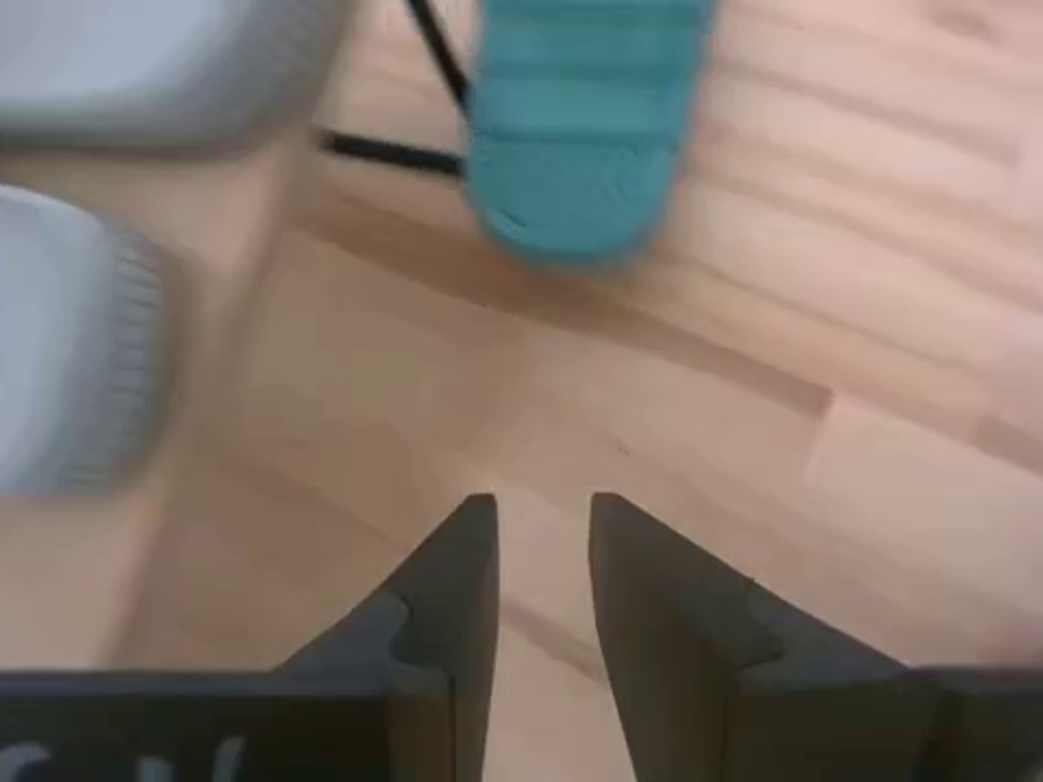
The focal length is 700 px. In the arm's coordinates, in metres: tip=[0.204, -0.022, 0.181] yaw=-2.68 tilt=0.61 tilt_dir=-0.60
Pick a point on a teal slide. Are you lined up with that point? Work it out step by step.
Teal slide: at (589, 64)
Where the gripper would land if lowered straight down: (661, 513)
Gap right in the picture ~ -0.014 m
Gap up in the picture ~ 0.165 m
Picture right, in the arm's axes = (cos(yaw), sin(yaw)) = (cos(-2.68), sin(-2.68)) = (-0.895, -0.445)
Picture up, in the arm's axes = (-sin(yaw), cos(yaw)) = (0.445, -0.895)
Move = gap right * picture right + gap up * picture up = -0.014 * (-0.895, -0.445) + 0.165 * (0.445, -0.895) = (0.086, -0.141) m
Target = tip + move = (0.204, -0.022) + (0.086, -0.141) = (0.290, -0.163) m
Distance to move = sqrt(0.086**2 + (-0.141)**2) = 0.165 m
Lined up (within 0.02 m)? 0.165 >= 0.02, so no
